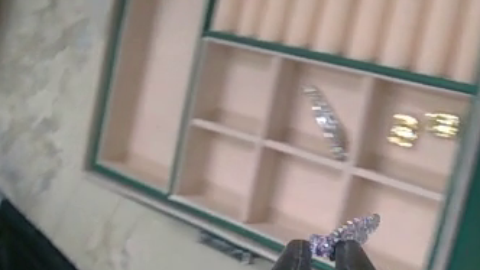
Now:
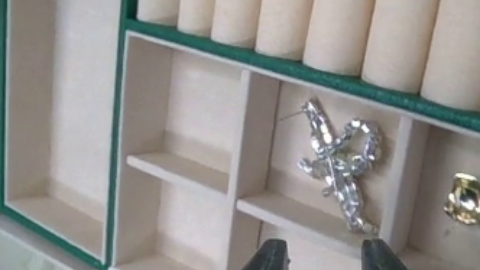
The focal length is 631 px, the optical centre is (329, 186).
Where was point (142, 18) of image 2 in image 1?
[214, 29]
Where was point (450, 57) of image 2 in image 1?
[393, 40]
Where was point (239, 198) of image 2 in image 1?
[266, 138]
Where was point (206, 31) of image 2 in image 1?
[254, 35]
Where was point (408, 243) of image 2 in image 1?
[369, 166]
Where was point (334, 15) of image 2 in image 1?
[331, 21]
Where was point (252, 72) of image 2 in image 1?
[281, 58]
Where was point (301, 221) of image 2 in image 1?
[303, 151]
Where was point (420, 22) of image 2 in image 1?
[378, 23]
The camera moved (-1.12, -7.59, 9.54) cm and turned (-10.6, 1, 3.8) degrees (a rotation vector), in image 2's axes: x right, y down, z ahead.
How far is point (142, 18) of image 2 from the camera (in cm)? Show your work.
Match in image 1: (214, 29)
Lens distortion: small
Corrected for the turn = (214, 29) rotated by (10.6, -1, -3.8) degrees = (180, -94)
Parallax in y = -94 − 18 = -112 px
Pixels from centre = -94 − 186 = -280 px
Depth = (focal length × move down − pixels from centre × move ahead) ÷ parallax = (631 × (-7.59) − (-280) × 9.54) ÷ (-112) = (-4789.29 − (-2671.2)) ÷ (-112) = -2118.09 ÷ (-112) = 18.9 cm
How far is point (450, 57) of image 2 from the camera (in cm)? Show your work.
Match in image 1: (393, 40)
Lens distortion: small
Corrected for the turn = (393, 40) rotated by (10.6, -1, -3.8) degrees = (371, -94)
Parallax in y = -94 − 57 = -151 px
Pixels from centre = -94 − 186 = -280 px
Depth = (focal length × move down − pixels from centre × move ahead) ÷ parallax = (631 × (-7.59) − (-280) × 9.54) ÷ (-151) = (-4789.29 − (-2671.2)) ÷ (-151) = -2118.09 ÷ (-151) = 14.0 cm
